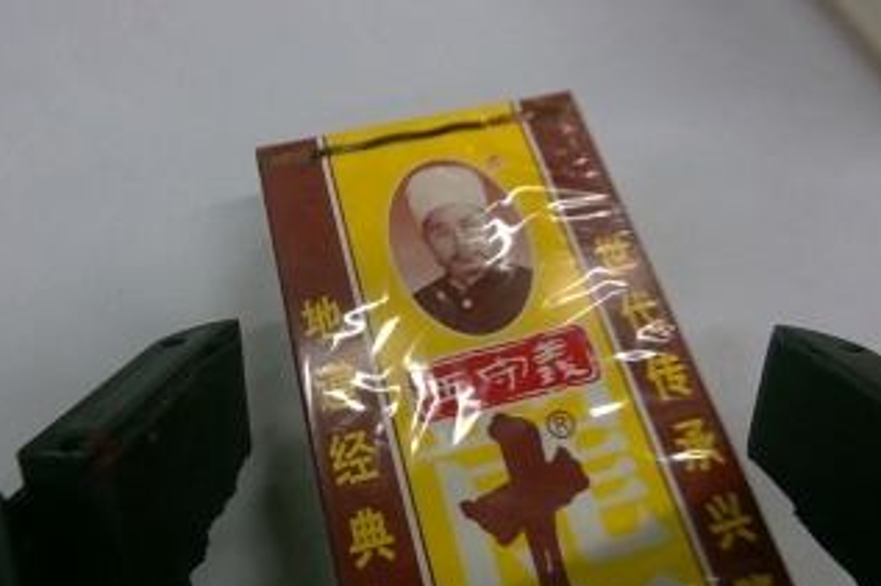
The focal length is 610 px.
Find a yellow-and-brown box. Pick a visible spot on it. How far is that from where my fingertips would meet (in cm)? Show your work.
Where the fingertips would meet: at (496, 373), depth ≈ 11.4 cm
Yellow-and-brown box: at (523, 404), depth ≈ 8.7 cm
Ahead = object depth − fingertip depth = 8.7 − 11.4 = -2.7 cm
Right of the fingertips ≈ 0.2 cm
Down from the fingertips ≈ 0.3 cm
Straight-line distance = √(ahead² + right² + down²) = √((-2.7)² + 0.2² + 0.3²) = 2.7 cm
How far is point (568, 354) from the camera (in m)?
0.090
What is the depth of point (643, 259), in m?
0.097
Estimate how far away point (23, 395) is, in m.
0.109
